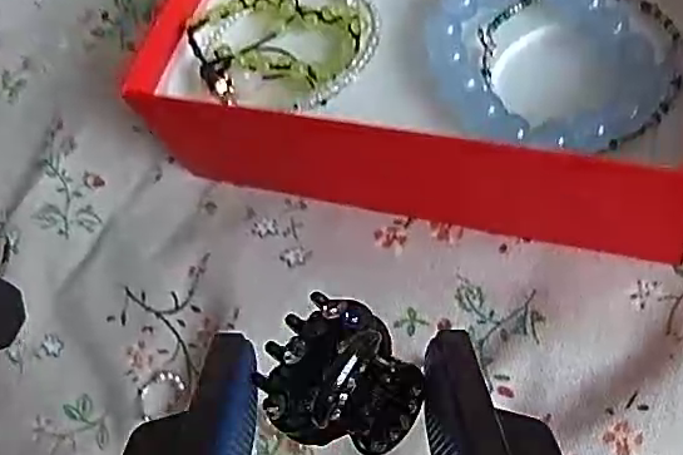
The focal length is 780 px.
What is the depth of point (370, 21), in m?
0.247
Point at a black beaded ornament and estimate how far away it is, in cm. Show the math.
Position in the image: (342, 384)
Edge pixels: (328, 444), (358, 301)
Size in pixels = sqrt((358 - 328)**2 + (444 - 301)**2) = 146 px
True size ~ 2.4 cm
Depth = focal length * true size / size in pixels = 780 * 2.4 / 146 = 12.8 cm
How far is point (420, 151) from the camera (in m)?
0.207
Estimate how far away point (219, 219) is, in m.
0.272
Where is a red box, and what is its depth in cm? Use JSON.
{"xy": [430, 174], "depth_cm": 21.8}
